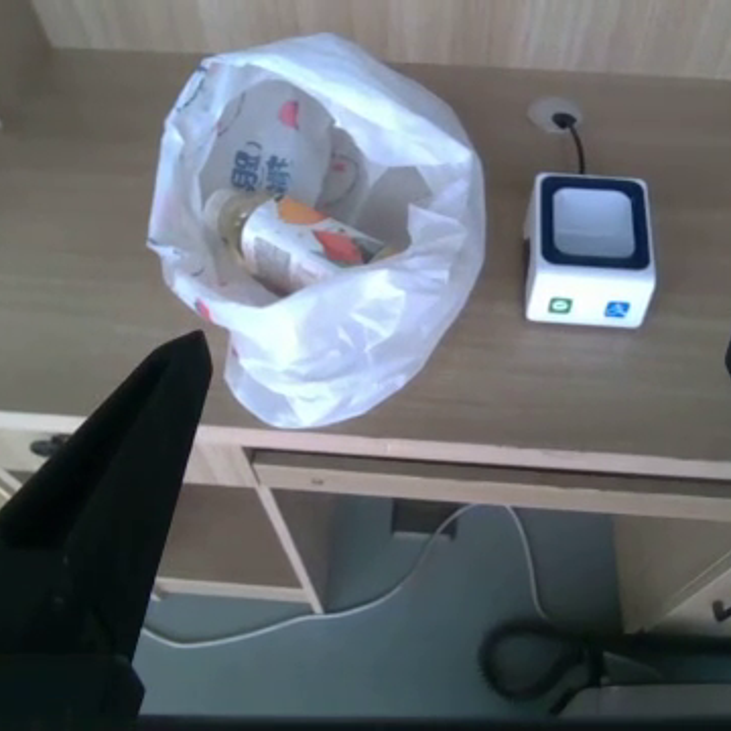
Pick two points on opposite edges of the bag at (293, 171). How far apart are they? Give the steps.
Real size: about 28.1 cm
Edges: (223, 56), (415, 372)
Size in the image = sqrt((415 - 223)^2 + (372 - 56)^2) = 370 px
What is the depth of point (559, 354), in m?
0.54
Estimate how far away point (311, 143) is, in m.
0.61
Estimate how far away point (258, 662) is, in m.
1.07
